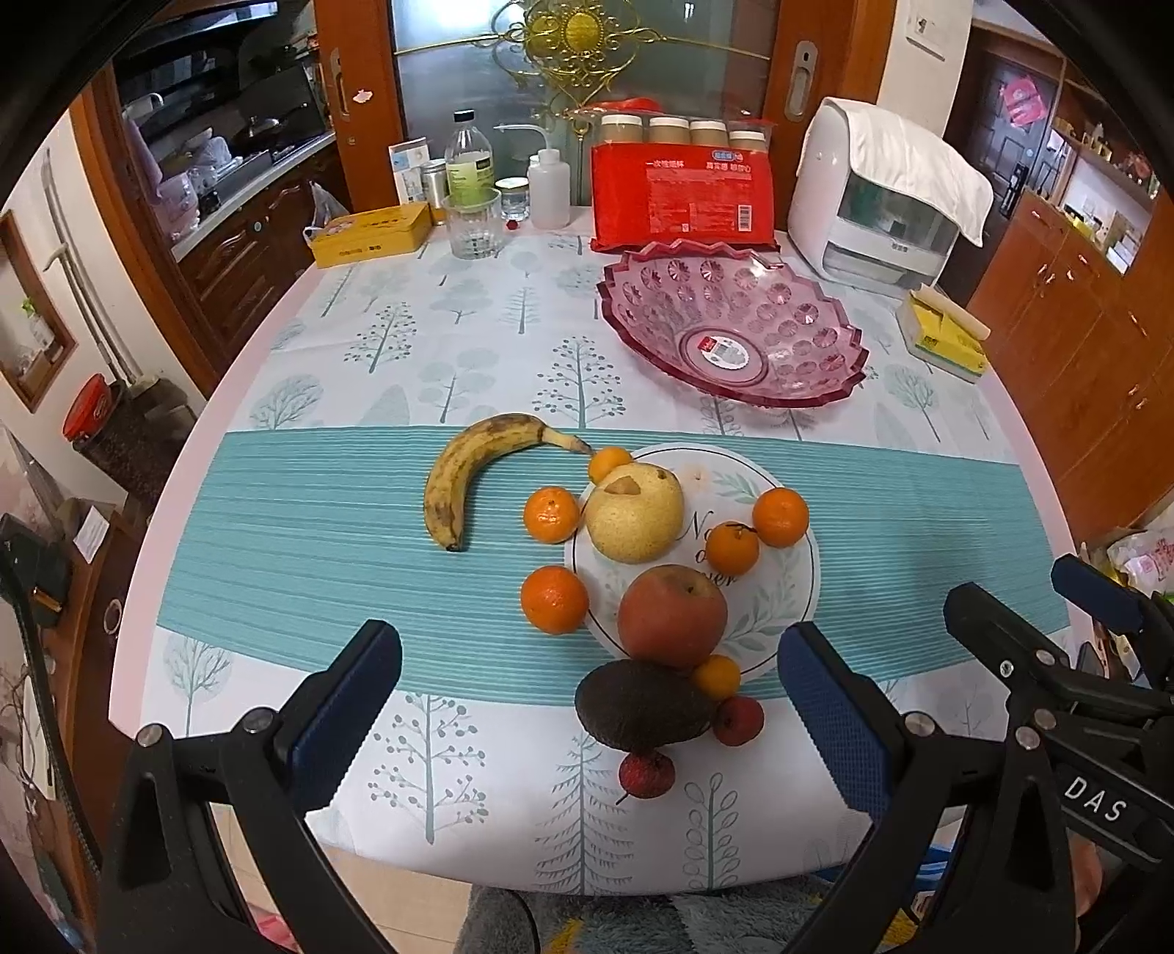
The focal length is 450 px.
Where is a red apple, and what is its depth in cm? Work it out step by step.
Position in the image: (670, 621)
Edge pixels: (660, 664), (684, 565)
Span in pixels = √((684 − 660)² + (664 − 565)²) = 102 px
Real span ≈ 6.3 cm
Distance = focal length × real span / span in pixels = 450 × 6.3 / 102 = 27.8 cm
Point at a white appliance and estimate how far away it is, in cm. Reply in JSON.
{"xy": [882, 203], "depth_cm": 43.6}
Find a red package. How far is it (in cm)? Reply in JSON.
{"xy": [650, 190], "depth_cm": 49.1}
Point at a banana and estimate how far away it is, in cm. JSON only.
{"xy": [499, 435], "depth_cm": 35.6}
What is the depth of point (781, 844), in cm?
21.9
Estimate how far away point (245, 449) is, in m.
0.380
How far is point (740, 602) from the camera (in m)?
0.316
